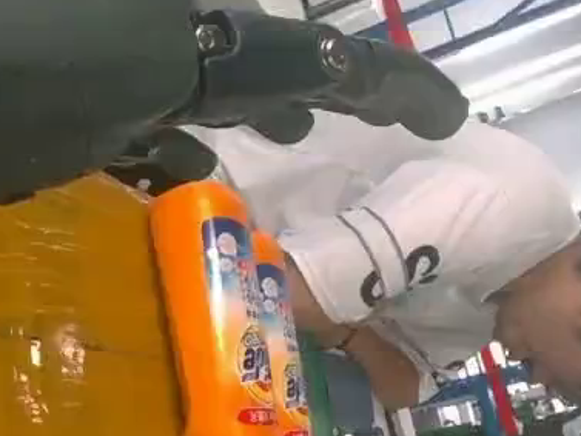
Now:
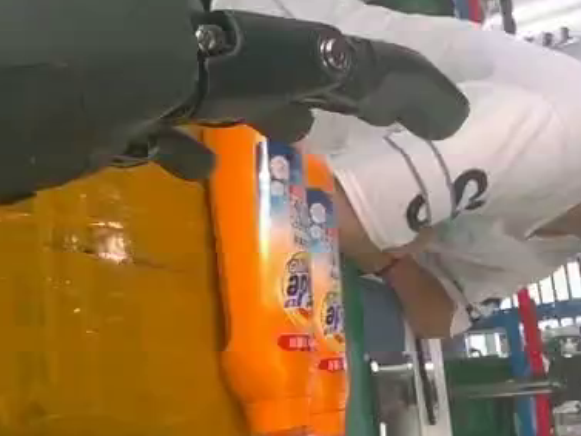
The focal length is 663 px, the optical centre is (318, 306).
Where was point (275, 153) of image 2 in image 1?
[221, 230]
